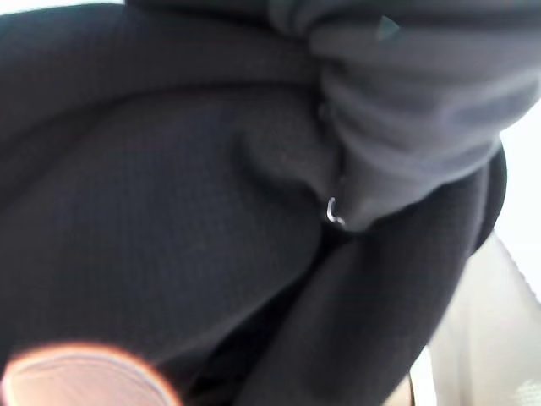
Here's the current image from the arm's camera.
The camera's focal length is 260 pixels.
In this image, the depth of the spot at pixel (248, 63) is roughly 7.2 centimetres.
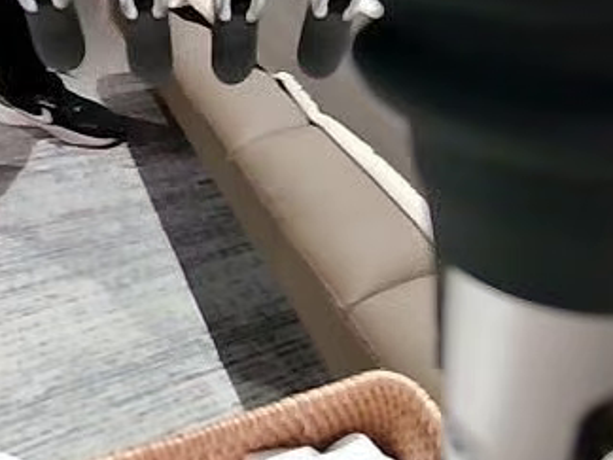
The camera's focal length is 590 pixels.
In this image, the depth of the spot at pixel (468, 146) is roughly 8.3 centimetres.
